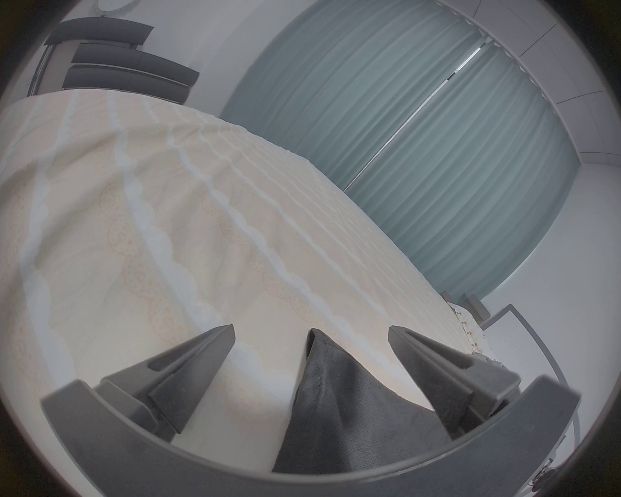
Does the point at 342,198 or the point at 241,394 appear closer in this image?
the point at 241,394

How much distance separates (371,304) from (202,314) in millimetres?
194

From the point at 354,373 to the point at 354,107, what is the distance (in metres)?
1.58

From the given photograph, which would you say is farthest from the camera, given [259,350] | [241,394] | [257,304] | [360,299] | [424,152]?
[424,152]

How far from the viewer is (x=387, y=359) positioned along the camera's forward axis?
0.479 feet

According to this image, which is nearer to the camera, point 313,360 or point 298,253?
point 313,360

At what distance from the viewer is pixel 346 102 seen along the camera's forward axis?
3.505 ft

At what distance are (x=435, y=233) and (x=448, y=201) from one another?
276 mm

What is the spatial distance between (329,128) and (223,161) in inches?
51.82

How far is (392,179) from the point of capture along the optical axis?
3.808 feet

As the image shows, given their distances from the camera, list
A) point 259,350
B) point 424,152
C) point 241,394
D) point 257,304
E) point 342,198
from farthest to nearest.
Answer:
point 424,152, point 342,198, point 257,304, point 259,350, point 241,394

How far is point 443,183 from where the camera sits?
3.396 feet

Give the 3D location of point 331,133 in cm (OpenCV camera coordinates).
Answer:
(18.1, -92.8, 118.9)

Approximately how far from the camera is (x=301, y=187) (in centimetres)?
38.6

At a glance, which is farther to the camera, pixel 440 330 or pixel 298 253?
pixel 440 330

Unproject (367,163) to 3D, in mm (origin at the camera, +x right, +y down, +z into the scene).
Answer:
(450, -660, 1181)

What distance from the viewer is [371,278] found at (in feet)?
0.89

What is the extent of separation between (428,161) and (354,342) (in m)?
1.45

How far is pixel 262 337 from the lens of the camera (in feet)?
0.29

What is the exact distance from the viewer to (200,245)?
103 mm

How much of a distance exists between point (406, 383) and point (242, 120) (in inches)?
82.78

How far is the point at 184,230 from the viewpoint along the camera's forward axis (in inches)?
3.94

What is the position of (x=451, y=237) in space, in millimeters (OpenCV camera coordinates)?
(1170, -94, 1127)
